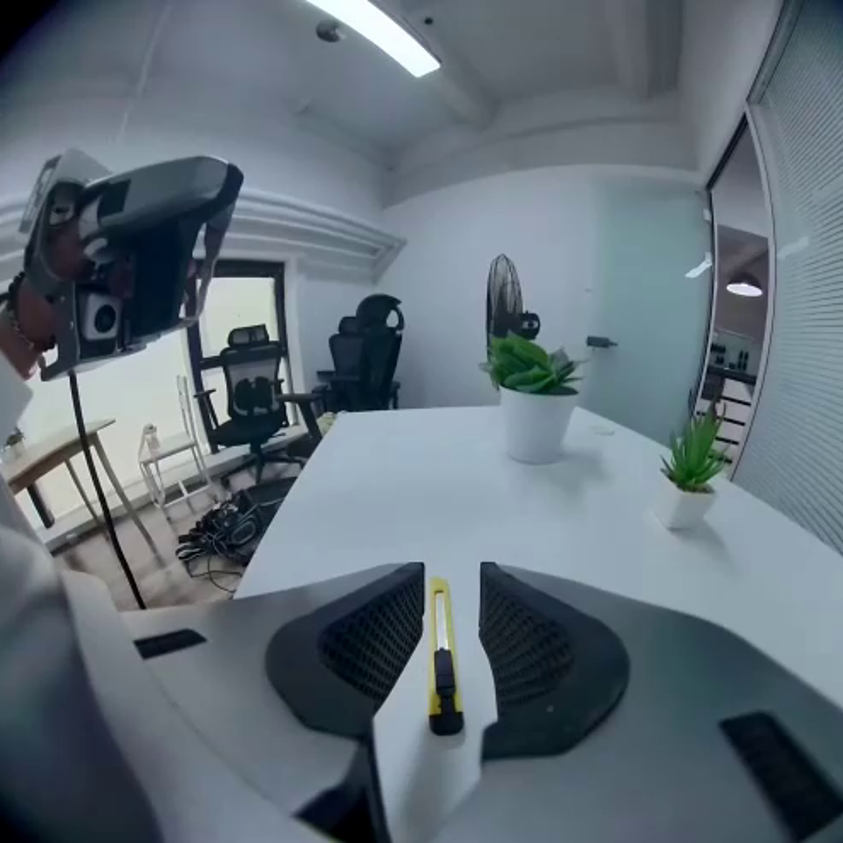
<question>Tell me how wide the white pot at [537, 419] is. Round it.</question>
<answer>8cm</answer>
<question>Is it the white pot at [537, 419] or the fan at [506, 315] that's closer to the camera?</question>
<answer>the white pot</answer>
